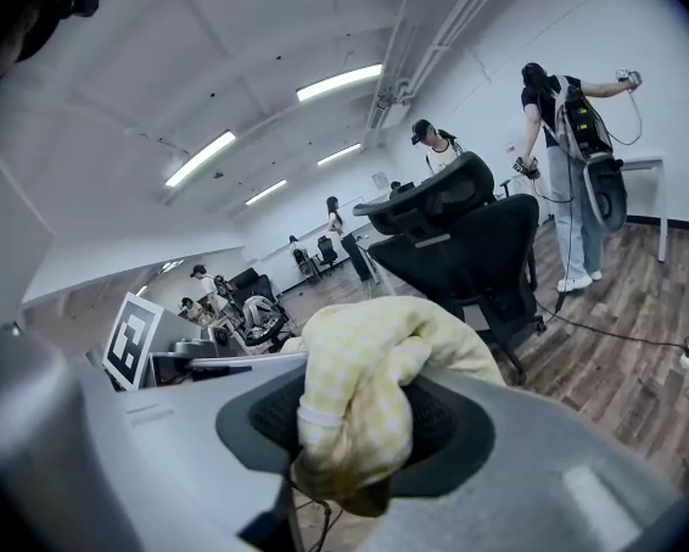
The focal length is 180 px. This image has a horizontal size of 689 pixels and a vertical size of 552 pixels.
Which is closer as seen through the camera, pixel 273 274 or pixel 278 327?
pixel 278 327

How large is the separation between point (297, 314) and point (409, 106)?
15.748ft

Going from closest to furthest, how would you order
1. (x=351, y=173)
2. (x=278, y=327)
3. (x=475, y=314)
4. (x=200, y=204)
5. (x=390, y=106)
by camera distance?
(x=475, y=314) < (x=278, y=327) < (x=390, y=106) < (x=200, y=204) < (x=351, y=173)

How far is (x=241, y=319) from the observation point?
79.96 inches

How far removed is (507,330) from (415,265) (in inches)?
19.23

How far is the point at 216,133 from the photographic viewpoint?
88.94 inches

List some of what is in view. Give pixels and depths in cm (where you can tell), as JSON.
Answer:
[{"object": "chair", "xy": [465, 237], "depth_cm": 40.0}, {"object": "garment", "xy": [359, 395]}]

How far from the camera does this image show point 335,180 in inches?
195.02

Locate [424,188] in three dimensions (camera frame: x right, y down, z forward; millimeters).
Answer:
(143, -159, 295)

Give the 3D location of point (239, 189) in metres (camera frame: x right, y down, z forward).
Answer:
(-2.747, -2.202, 4.168)

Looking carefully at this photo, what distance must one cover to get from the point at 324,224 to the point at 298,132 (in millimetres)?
2553

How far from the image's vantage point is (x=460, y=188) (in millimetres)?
310

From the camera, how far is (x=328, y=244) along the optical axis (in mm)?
5228

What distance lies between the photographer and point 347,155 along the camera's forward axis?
15.735 ft

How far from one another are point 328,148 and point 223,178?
8.869 ft

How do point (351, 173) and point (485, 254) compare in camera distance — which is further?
point (351, 173)

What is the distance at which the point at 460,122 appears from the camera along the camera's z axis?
82.51 inches

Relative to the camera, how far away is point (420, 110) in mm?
2717
